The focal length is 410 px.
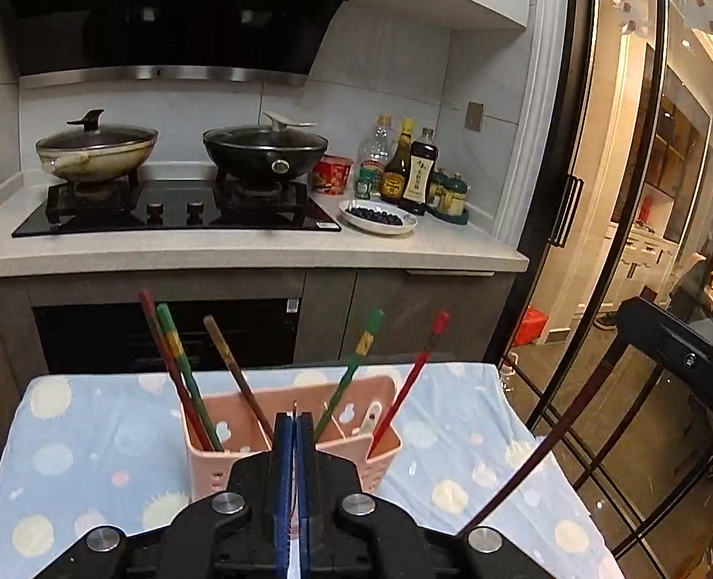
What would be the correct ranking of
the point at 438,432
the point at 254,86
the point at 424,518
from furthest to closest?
1. the point at 254,86
2. the point at 438,432
3. the point at 424,518

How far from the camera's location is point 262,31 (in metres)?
0.942

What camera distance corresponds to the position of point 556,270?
2155mm

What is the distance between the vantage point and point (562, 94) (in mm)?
927

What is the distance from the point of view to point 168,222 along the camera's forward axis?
0.804 metres

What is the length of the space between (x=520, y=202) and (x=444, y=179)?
0.899 ft

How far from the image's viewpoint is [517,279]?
1.157 metres

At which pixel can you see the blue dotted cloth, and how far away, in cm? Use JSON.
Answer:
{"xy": [83, 470], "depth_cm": 32.1}

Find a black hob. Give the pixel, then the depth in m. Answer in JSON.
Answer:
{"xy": [175, 214], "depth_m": 0.854}

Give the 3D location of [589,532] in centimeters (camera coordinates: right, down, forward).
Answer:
(31.6, 29.7, 38.8)

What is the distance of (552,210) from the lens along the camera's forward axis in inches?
42.47

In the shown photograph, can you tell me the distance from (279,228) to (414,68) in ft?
2.865

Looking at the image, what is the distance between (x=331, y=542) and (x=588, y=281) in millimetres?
2741

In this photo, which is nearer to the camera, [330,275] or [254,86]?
[330,275]

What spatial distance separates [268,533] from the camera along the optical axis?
0.223 feet

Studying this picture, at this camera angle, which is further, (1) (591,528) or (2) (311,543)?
(1) (591,528)

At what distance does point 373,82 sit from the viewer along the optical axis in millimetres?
1278

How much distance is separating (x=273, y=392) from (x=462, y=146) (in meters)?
1.238

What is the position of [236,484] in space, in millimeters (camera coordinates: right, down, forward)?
(-27, 46, 85)

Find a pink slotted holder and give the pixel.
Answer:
(221, 461)
